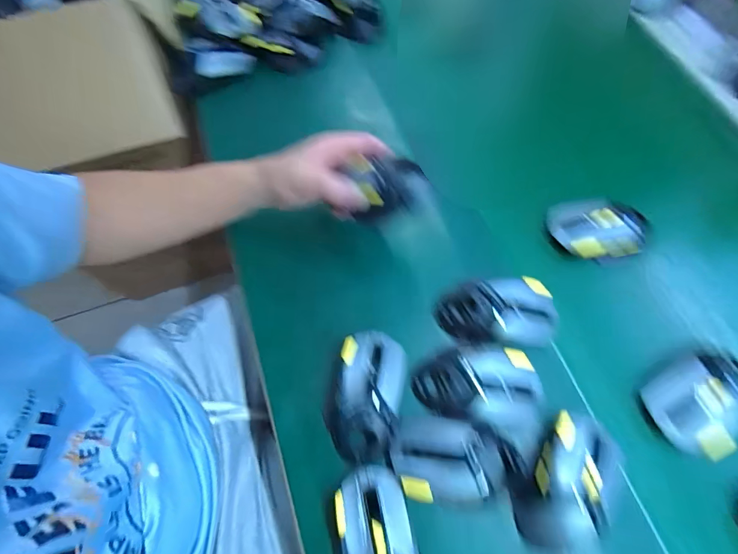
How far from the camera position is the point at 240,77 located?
1.760ft

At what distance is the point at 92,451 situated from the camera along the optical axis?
30.6 centimetres

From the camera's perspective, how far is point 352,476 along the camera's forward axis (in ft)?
1.10

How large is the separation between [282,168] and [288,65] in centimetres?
26.9

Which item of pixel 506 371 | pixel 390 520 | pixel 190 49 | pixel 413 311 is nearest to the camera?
pixel 390 520

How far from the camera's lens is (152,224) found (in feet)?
1.33

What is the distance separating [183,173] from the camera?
1.265 feet

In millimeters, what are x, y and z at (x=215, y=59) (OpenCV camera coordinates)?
(-218, -308, 525)

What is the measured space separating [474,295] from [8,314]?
0.39 m

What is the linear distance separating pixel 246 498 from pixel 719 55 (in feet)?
2.94

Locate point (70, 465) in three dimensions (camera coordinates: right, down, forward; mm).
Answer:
(-233, 146, 288)

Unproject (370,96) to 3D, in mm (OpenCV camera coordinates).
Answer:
(3, -312, 639)

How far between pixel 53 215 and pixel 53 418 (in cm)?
17.1

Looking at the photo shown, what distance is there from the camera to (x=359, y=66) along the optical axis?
60.5 centimetres

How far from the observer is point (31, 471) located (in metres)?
0.26

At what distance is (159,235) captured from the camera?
41.0 centimetres

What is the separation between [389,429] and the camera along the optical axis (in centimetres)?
34.3

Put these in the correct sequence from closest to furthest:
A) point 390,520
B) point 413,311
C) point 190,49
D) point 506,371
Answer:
point 390,520
point 506,371
point 413,311
point 190,49

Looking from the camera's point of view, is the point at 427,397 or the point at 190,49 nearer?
the point at 427,397

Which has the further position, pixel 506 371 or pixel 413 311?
pixel 413 311

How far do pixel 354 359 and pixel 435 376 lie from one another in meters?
0.09

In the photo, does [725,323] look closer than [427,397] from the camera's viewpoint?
No

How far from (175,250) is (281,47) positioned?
64.9 cm
